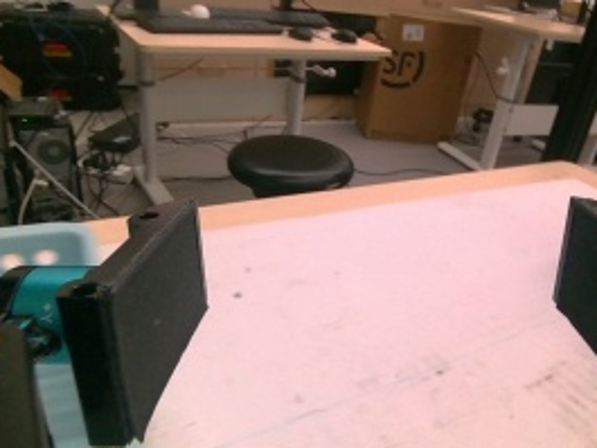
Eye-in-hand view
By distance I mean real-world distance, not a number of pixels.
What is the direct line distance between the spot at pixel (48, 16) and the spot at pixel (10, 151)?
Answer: 1271 mm.
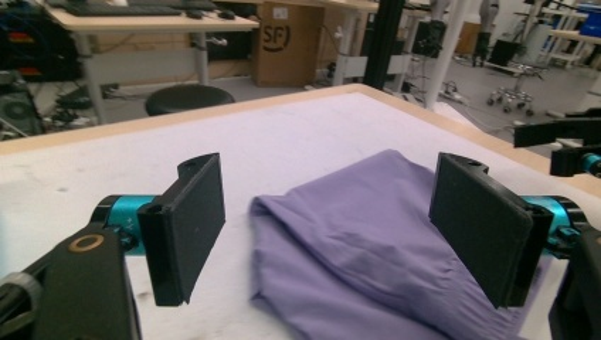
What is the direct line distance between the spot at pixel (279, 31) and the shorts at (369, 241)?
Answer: 2525 mm.
